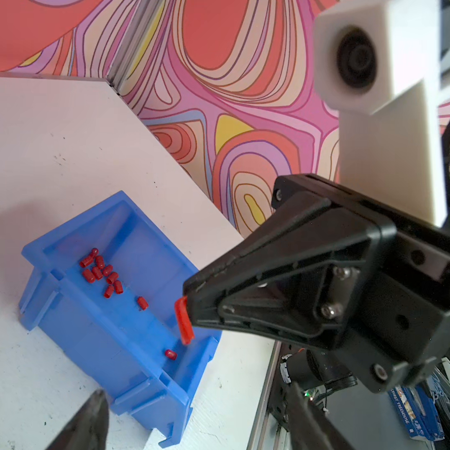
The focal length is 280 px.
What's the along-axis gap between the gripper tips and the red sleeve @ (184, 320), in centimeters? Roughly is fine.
4 centimeters
